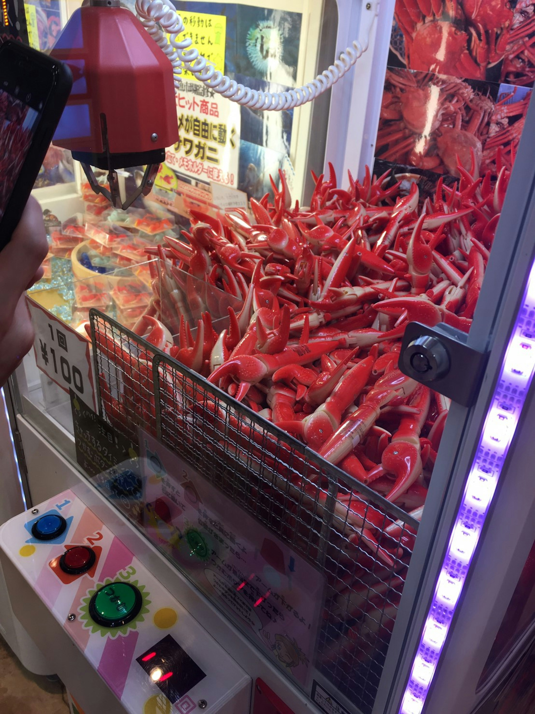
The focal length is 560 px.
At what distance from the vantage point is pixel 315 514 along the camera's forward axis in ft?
2.36

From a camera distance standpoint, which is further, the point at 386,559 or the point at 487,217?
the point at 487,217

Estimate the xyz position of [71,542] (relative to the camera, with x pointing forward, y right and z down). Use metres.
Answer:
(1.11, -0.39, 0.37)

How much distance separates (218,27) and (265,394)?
55.0 inches

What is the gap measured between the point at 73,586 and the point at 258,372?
0.54 meters

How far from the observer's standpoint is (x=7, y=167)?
0.60m

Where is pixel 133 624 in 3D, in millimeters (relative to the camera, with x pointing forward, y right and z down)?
(960, -229, 458)

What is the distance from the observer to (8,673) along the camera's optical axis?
1.75 m

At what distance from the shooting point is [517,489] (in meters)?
0.50

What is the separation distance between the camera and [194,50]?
3.25ft

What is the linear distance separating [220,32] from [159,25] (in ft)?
3.11

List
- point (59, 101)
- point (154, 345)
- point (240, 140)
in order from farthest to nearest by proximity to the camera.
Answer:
1. point (240, 140)
2. point (154, 345)
3. point (59, 101)

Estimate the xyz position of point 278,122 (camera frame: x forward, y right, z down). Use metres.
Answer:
(1.75, 0.03, -0.73)

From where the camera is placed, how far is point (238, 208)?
142 centimetres

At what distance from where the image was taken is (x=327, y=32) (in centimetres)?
155

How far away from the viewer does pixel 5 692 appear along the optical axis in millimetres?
1694

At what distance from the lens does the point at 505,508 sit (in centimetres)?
51

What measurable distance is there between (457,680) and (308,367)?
478 millimetres

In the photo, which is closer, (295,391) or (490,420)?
(490,420)

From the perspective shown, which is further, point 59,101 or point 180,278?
point 180,278

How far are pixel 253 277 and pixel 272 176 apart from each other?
2.77 ft

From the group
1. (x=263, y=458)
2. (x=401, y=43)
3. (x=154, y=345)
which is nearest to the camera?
(x=263, y=458)

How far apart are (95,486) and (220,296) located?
48 centimetres
